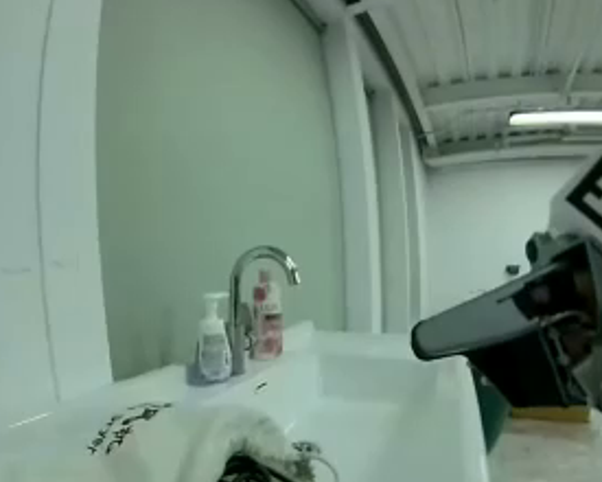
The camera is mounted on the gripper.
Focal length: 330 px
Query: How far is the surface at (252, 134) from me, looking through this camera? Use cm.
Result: ~124.5 cm.
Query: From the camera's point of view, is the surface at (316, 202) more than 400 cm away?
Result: Nope.
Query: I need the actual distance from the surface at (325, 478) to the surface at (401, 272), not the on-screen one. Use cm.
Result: ~262.4 cm.
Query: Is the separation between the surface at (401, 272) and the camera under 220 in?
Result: Yep.
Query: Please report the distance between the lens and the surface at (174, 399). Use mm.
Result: ~487 mm.
